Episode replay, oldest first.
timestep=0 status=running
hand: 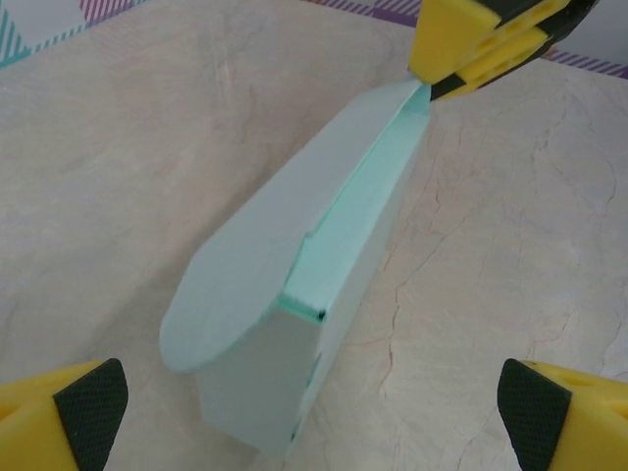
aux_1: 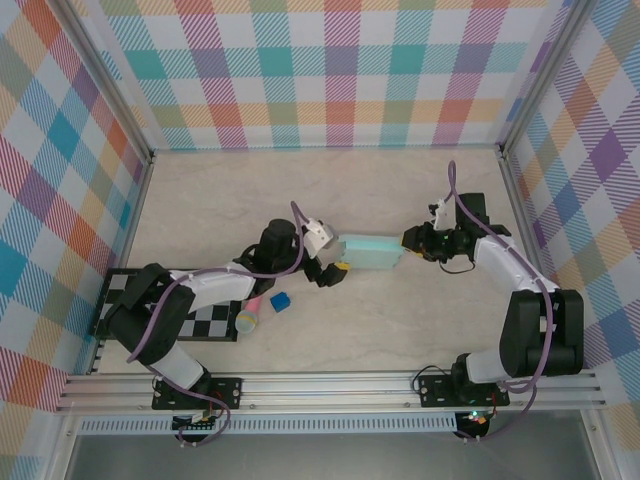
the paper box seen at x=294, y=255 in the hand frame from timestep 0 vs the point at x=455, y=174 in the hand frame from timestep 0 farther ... The point at x=455, y=174 in the hand frame from timestep 0.
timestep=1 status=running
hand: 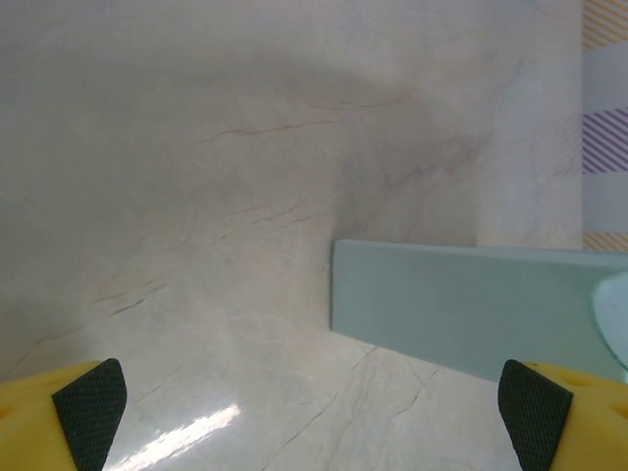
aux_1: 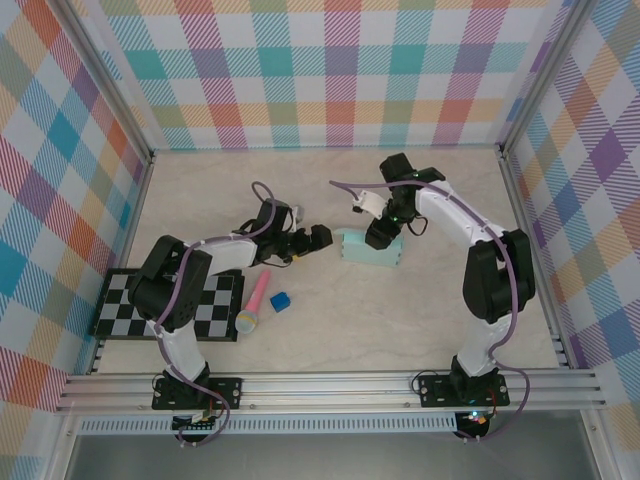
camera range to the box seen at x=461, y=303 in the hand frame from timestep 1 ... 5.1 inches.
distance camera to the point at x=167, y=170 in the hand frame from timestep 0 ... 12.3 inches.
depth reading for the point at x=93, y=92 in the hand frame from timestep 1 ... 4.0 inches.
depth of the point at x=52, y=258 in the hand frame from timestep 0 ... 9.9 inches.
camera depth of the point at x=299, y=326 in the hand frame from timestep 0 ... 4.0 inches.
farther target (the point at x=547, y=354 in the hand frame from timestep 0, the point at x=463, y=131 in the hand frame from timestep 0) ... The point at x=463, y=131 in the hand frame from timestep 0.
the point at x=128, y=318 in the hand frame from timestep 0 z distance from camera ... 9.0 inches.
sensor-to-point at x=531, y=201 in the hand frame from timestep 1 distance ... 14.3 inches.
